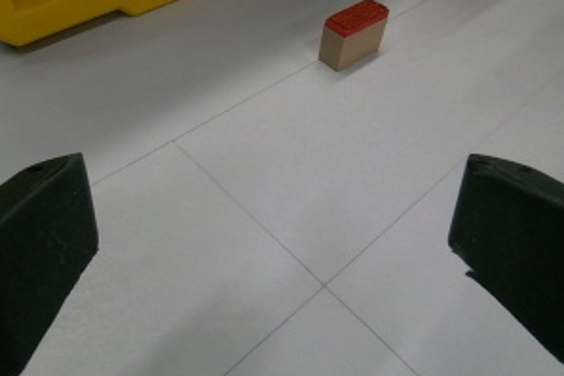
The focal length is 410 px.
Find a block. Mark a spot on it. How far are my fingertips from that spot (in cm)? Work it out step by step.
Where the fingertips would meet: pixel (263, 195), depth ≈ 10.8 cm
Block: pixel (356, 25), depth ≈ 20.8 cm
Forward = object depth − fingertip depth = 20.8 − 10.8 = 10.0 cm
Right of the fingertips ≈ 5.1 cm
Down from the fingertips ≈ -9.0 cm
Distance = √(forward² + right² + down²) = √(10.0² + 5.1² + (-9.0)²) = 14.4 cm
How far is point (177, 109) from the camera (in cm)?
19.8
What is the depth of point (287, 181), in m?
0.176
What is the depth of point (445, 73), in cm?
22.8
